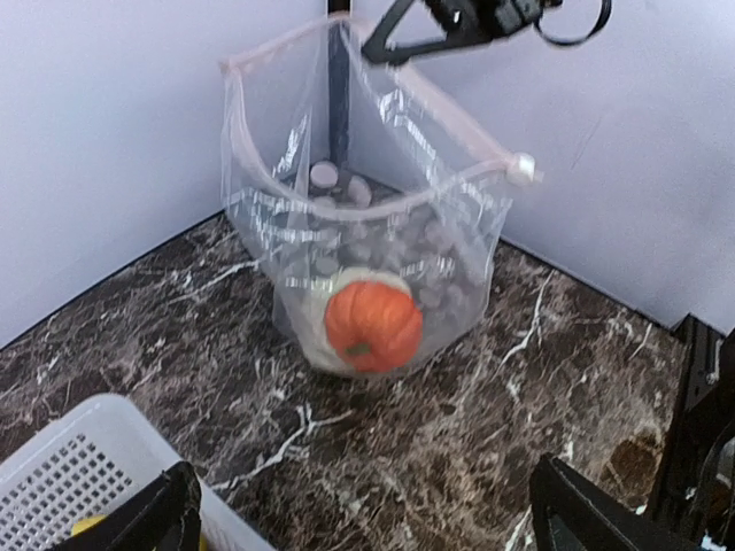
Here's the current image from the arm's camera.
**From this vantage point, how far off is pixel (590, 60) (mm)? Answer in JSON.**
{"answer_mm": 408}

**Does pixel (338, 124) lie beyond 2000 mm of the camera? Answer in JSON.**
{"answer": false}

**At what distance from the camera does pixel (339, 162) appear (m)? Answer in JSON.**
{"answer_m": 0.805}

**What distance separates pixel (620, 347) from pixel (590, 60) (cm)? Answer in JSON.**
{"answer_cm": 38.1}

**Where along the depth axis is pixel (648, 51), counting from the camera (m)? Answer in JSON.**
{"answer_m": 0.347}

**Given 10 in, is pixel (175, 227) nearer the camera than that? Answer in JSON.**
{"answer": false}

